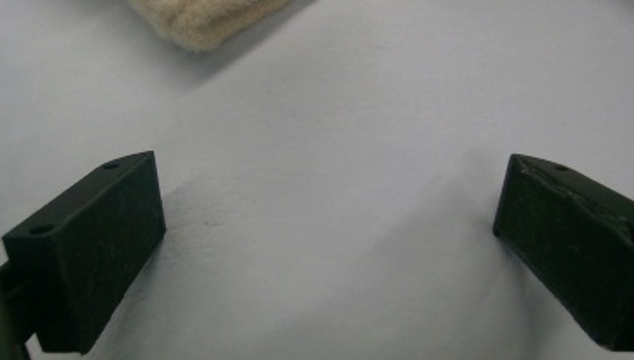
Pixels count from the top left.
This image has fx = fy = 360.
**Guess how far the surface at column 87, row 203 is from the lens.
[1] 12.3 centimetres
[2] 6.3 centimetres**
[2] 6.3 centimetres

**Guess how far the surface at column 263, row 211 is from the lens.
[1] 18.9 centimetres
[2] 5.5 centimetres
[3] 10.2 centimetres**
[3] 10.2 centimetres

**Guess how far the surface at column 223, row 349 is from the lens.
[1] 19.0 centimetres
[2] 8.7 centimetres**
[2] 8.7 centimetres

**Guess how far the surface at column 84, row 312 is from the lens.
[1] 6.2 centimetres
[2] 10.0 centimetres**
[1] 6.2 centimetres

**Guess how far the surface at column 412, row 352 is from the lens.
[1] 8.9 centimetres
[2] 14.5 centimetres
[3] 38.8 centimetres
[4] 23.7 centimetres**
[1] 8.9 centimetres

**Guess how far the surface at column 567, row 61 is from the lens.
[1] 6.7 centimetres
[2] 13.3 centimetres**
[2] 13.3 centimetres

